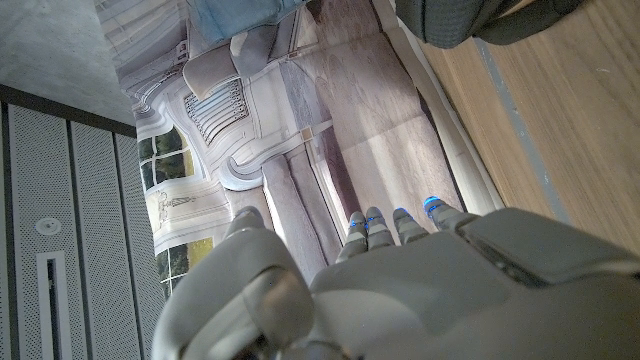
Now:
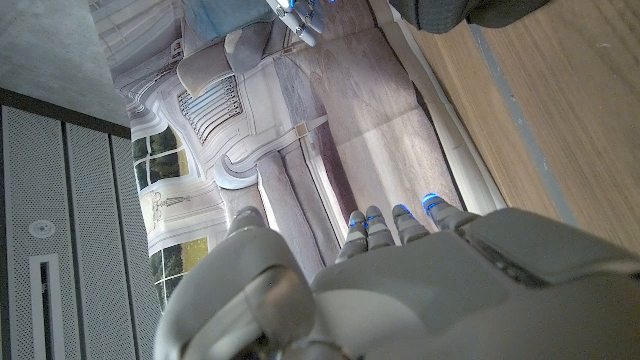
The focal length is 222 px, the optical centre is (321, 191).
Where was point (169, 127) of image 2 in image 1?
[174, 128]
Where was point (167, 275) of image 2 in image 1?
[173, 274]
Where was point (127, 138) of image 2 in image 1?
[132, 137]
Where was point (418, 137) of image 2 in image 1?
[422, 143]
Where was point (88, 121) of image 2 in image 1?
[93, 119]
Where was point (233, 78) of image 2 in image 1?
[239, 81]
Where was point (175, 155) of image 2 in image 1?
[180, 156]
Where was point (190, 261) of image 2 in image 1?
[195, 261]
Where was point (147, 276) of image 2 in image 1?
[153, 274]
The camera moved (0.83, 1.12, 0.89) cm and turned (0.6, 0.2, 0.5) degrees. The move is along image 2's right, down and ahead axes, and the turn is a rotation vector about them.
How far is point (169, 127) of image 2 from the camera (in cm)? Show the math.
In image 1: (174, 128)
Lens distortion: small
Without the rotation = (174, 128) rotated by (-0.6, -0.2, -0.5) degrees = (173, 132)
Disparity in y = 132 - 127 = 5 px, too small to triangulate
Estimated depth ≈ 71.7 cm
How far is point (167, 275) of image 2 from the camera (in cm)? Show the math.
In image 1: (173, 274)
Lens distortion: small
Without the rotation = (173, 274) rotated by (-0.6, -0.2, -0.5) degrees = (172, 278)
Disparity in x = 172 - 167 = 5 px, too small to triangulate
Estimated depth ≈ 59.3 cm
